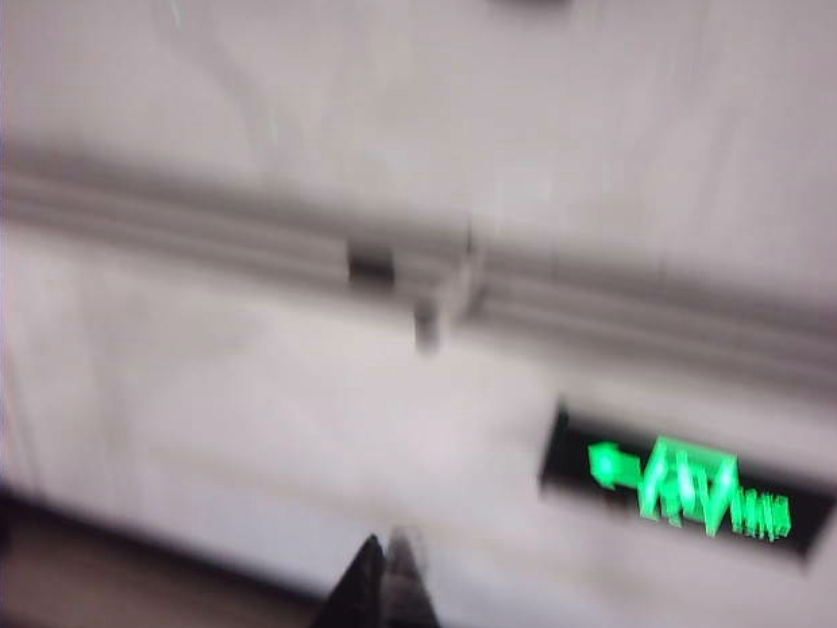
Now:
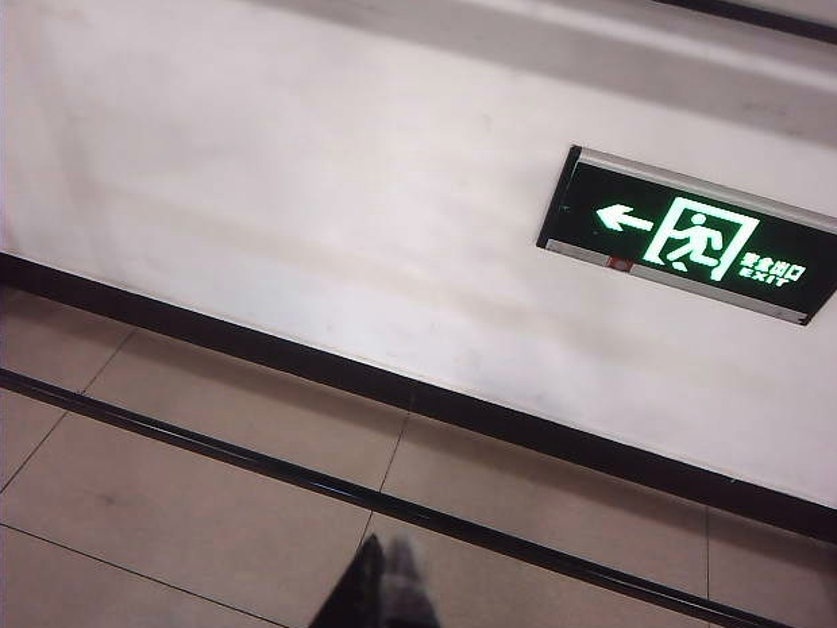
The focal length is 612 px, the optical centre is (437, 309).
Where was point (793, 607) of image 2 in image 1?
out of view
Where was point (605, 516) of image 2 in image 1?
out of view
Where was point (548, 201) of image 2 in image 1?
[544, 447]
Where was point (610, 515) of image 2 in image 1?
out of view
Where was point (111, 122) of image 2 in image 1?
[151, 386]
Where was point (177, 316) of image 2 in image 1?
[189, 562]
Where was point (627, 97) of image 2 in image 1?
[599, 361]
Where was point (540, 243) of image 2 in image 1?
[539, 484]
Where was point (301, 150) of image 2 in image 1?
[318, 406]
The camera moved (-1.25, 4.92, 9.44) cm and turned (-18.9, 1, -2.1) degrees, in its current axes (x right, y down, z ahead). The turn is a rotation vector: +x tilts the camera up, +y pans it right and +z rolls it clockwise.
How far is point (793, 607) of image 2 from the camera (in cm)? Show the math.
Same point in image 1: out of view, so can't triangulate
Depth ≈ 109.0 cm
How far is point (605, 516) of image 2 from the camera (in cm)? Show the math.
Same point in image 1: out of view, so can't triangulate
Depth ≈ 116.2 cm
